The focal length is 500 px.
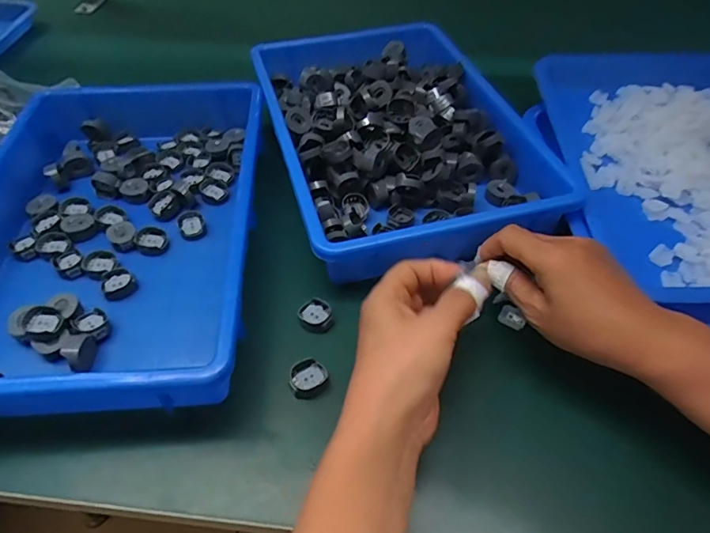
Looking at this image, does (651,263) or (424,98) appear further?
(424,98)

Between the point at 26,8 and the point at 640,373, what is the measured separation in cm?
98.8

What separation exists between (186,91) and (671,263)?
0.520m

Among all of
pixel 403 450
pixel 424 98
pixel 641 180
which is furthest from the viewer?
pixel 424 98

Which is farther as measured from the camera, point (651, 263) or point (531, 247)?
point (651, 263)

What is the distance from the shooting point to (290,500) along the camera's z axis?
31.9 cm

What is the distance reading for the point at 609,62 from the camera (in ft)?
1.955

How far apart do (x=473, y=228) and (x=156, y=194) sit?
31.5 centimetres

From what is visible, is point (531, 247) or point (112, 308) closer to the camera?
point (531, 247)

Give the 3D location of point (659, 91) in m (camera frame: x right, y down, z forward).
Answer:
(0.356, -0.204, 0.578)

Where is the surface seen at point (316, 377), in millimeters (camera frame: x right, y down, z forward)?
(-29, 84, 373)

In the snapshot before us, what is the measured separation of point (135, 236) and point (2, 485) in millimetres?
221

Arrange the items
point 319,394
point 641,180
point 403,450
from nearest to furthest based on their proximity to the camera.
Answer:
1. point 403,450
2. point 319,394
3. point 641,180

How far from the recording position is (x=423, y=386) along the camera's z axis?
0.271 metres

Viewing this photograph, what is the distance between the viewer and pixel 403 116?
20.28 inches

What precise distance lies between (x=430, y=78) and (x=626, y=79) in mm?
237

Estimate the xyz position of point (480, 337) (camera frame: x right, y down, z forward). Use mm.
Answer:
(99, 56, 393)

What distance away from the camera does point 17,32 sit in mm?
790

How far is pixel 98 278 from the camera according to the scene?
1.419 feet

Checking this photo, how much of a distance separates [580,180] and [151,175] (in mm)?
430

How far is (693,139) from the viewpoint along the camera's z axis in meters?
0.506

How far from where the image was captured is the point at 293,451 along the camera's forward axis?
34.2 cm

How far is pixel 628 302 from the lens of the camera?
1.071 feet
